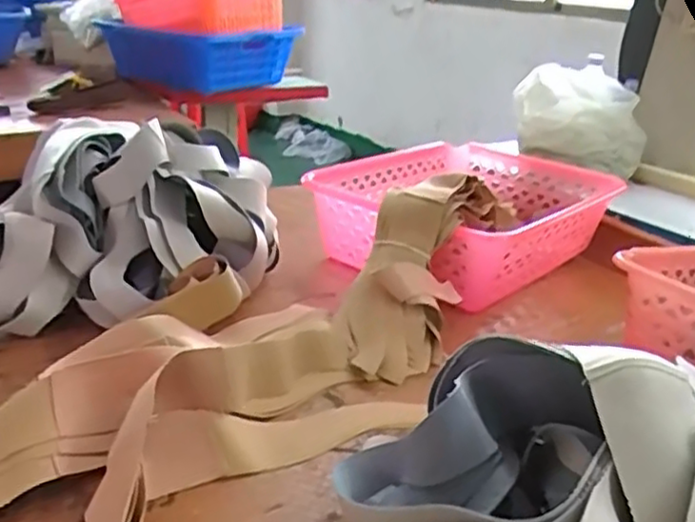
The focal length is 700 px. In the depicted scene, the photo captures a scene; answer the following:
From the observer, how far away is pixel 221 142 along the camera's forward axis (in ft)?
2.767

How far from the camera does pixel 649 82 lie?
1.184 m

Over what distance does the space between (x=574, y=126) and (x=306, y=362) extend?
0.660 meters

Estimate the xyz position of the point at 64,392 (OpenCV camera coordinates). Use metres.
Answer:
(-0.223, 0.104, 0.551)

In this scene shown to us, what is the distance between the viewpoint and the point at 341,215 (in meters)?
0.930

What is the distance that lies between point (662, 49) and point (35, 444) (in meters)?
1.098

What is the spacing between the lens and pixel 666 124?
116.0 cm

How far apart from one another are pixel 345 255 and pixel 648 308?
38.8 cm

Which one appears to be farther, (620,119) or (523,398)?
(620,119)

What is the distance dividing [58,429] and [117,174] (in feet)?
1.057

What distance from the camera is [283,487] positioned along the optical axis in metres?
0.553

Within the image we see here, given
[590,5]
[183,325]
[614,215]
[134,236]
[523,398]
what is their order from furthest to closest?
[590,5], [614,215], [134,236], [183,325], [523,398]

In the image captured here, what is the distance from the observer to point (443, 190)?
0.791 m

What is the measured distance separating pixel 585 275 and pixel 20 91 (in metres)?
1.332

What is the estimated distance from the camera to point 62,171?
75.4 centimetres

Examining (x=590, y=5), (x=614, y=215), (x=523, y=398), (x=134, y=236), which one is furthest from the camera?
(x=590, y=5)

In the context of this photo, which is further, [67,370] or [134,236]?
[134,236]

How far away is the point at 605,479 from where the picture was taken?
41.0 cm

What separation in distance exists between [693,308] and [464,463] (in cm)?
31.9

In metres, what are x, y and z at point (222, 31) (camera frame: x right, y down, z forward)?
(-0.285, -0.521, 1.595)

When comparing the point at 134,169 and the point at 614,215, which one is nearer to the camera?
the point at 134,169

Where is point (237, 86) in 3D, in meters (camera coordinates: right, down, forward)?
(-0.277, -0.440, 1.765)

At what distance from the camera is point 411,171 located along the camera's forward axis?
1098 mm
